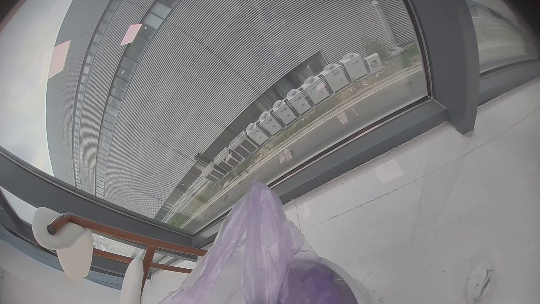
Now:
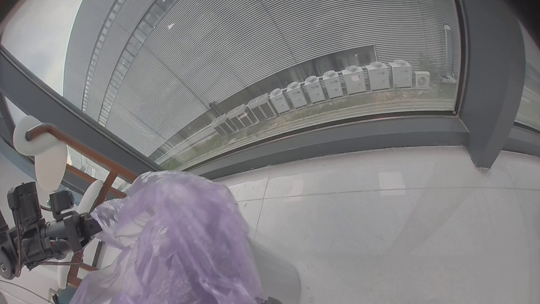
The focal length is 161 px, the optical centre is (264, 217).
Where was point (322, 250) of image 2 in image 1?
[373, 256]
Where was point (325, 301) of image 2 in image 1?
[393, 296]
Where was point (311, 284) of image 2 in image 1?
[375, 288]
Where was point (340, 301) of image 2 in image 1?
[405, 291]
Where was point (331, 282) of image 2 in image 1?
[391, 278]
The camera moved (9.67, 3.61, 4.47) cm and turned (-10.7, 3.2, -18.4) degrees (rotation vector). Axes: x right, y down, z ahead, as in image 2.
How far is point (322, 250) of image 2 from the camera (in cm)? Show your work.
Same point in image 1: (373, 256)
Lens distortion: too large to triangulate
Depth by eye ~ 36.3 cm
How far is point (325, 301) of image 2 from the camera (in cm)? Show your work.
Same point in image 1: (393, 296)
Lens distortion: too large to triangulate
Depth by eye ~ 31.4 cm
